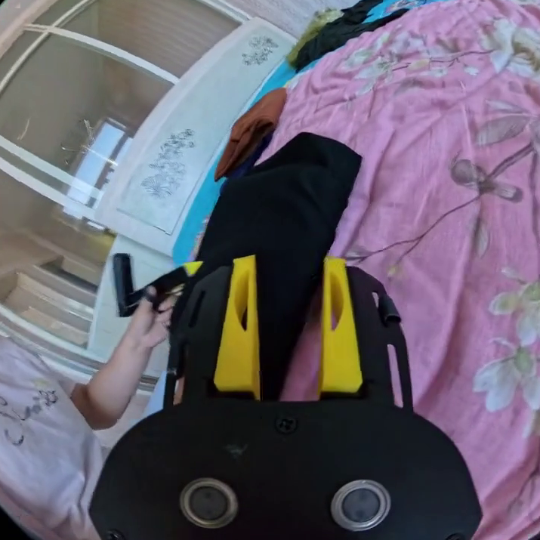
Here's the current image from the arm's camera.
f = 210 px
The point at (445, 407) sits 77 mm from the camera.
Looking through the camera, the point at (147, 214) is about 1031 mm away.
In the real scene, the point at (444, 126) and the point at (408, 122) are separated by 47 mm, point to point.
Measured in 3D, the distance from the point at (396, 219) to the point at (435, 121) is 119 mm.
A straight line from the point at (147, 214) to the point at (322, 201) would be 1147 mm long.
